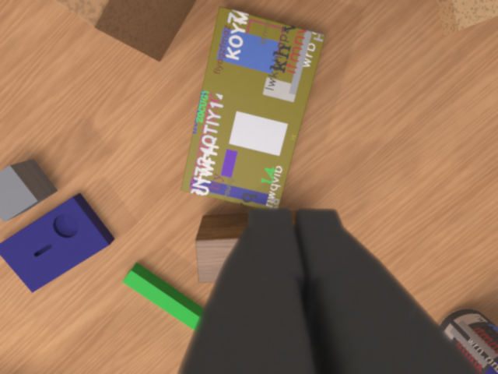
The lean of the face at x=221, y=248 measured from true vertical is 90°.
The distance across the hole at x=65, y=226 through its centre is 0.022 metres.
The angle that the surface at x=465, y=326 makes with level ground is 90°.
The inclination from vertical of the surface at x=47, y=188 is 0°.
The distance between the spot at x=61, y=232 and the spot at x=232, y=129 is 0.180 metres.
